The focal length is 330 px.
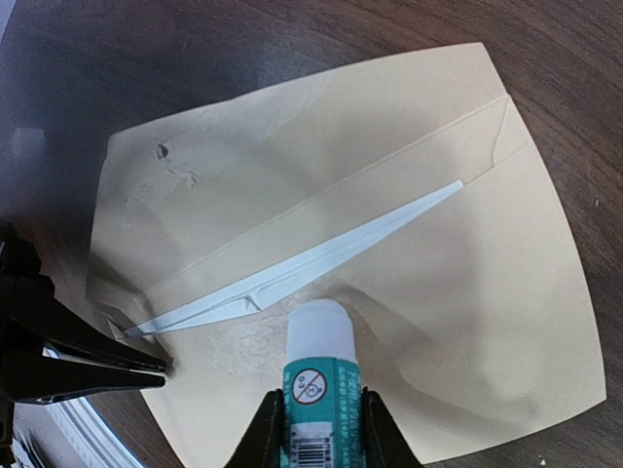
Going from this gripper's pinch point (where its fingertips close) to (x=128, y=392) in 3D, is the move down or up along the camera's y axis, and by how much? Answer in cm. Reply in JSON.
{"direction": "down", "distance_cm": 4.8}

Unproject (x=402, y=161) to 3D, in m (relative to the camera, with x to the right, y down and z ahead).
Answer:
(0.026, -0.022, 0.097)

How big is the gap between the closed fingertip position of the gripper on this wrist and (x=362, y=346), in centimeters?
2.6

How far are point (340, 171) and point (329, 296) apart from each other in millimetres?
42

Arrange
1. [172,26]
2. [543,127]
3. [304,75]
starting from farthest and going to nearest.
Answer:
[172,26]
[304,75]
[543,127]

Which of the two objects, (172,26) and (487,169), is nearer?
(487,169)

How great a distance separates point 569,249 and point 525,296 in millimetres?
21

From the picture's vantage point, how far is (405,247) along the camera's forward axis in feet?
0.327

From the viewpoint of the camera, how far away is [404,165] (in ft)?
0.319

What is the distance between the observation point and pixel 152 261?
135mm

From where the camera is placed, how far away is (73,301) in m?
0.185

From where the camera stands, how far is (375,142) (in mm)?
100

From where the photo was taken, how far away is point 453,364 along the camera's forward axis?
97 millimetres

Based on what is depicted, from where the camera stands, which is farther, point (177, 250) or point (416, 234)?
point (177, 250)

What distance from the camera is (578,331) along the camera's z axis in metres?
0.080

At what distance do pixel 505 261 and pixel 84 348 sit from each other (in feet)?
0.531

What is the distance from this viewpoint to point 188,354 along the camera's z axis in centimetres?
14.0

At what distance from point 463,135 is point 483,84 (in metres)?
0.018

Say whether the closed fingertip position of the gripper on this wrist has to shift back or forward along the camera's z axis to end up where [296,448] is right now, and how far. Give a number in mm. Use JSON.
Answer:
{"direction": "back", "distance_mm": 29}

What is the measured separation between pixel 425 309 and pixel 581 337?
0.185ft

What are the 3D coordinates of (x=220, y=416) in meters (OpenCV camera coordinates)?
(-0.046, 0.089, 0.138)

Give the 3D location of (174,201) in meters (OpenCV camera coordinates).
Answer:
(-0.051, -0.011, 0.111)

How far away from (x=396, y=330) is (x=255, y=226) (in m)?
0.061

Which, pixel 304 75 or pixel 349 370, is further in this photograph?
pixel 304 75

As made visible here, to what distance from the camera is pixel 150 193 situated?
10.8cm

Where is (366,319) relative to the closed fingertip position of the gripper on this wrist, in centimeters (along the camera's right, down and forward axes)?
(1.5, -2.6, 1.4)

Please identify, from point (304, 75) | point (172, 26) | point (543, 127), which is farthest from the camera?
point (172, 26)
